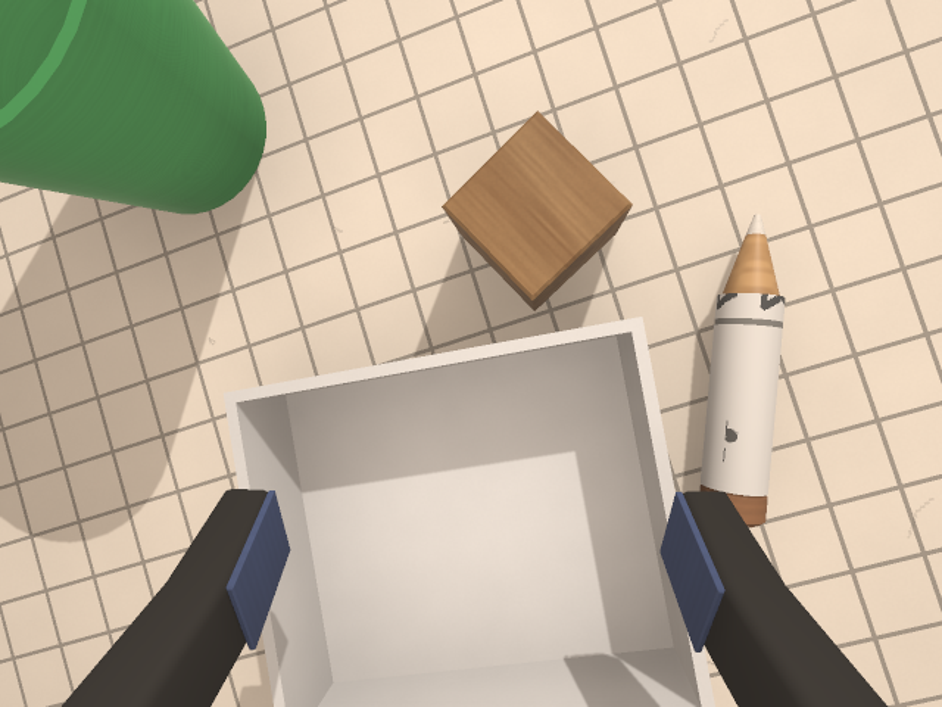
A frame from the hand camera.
pre-approach TCP alignment for the cup at column 125, row 103: left by 3.0 inches; up by 3.0 inches
pre-approach TCP alignment for the marker at column 744, row 380: right by 2.8 inches; up by 0.4 inches
pre-approach TCP alignment for the tray at column 473, row 529: left by 0.0 inches; down by 1.6 inches
pre-approach TCP alignment for the cube at column 537, row 211: right by 0.6 inches; up by 2.0 inches
pre-approach TCP alignment for the spot at column 574, row 167: right by 1.0 inches; up by 2.4 inches
pre-approach TCP alignment for the spot at column 693, row 18: right by 2.6 inches; up by 3.7 inches
